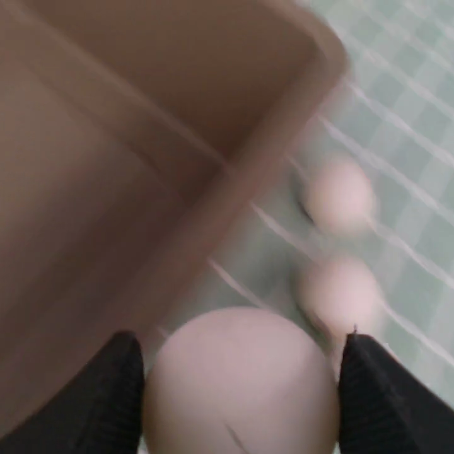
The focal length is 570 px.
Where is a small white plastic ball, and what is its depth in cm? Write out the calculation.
Location: (340, 197)
Edges: (321, 169), (361, 232)
Apparent span = √((361 − 321)² + (232 − 169)²) = 75 px
Actual span ≈ 4.5 cm
Distance = focal length × actual span / apparent span = 570 × 4.5 / 75 = 34.2 cm
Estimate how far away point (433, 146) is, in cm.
41.1
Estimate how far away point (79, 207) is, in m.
0.285
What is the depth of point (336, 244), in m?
0.331
